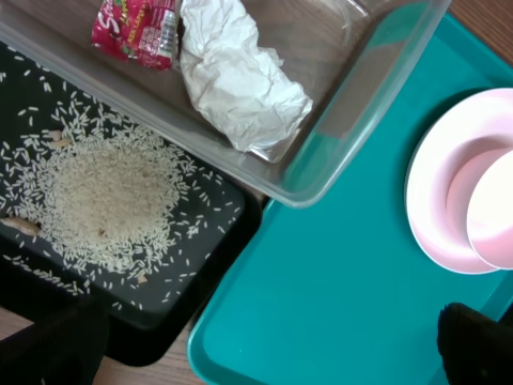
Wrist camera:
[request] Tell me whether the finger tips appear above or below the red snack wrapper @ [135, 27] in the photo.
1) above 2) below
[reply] 2
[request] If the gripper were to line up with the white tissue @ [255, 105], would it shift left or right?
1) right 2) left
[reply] 2
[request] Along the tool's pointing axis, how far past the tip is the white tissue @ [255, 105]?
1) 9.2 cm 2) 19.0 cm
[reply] 2
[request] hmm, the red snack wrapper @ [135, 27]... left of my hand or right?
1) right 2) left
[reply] 2
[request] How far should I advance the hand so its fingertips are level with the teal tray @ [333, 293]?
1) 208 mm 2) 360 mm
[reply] 1
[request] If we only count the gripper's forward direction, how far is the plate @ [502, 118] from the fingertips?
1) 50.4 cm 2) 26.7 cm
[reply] 2
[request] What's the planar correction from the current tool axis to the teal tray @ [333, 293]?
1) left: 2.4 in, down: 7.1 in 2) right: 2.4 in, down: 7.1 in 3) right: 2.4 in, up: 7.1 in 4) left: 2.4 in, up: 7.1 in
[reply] 2
